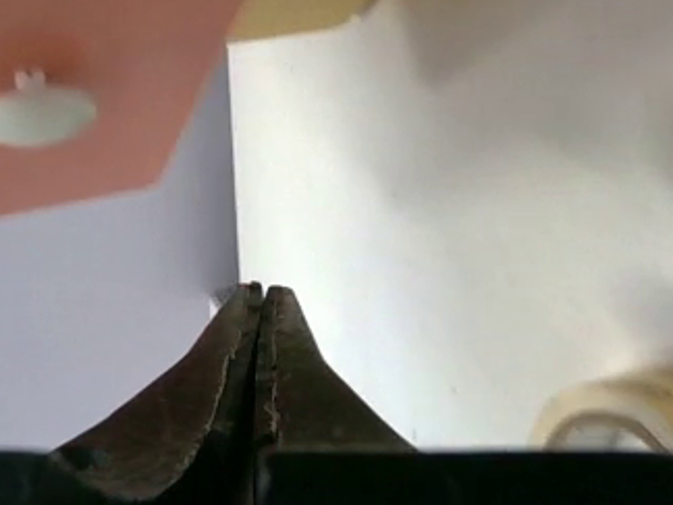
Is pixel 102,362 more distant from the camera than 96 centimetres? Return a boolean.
false
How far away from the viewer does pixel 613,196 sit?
about 17.5 centimetres
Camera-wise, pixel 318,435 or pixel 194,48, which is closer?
pixel 318,435
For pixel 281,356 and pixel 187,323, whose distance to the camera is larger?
pixel 187,323
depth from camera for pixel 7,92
about 13.8 centimetres
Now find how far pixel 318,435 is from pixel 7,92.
about 9.2 centimetres
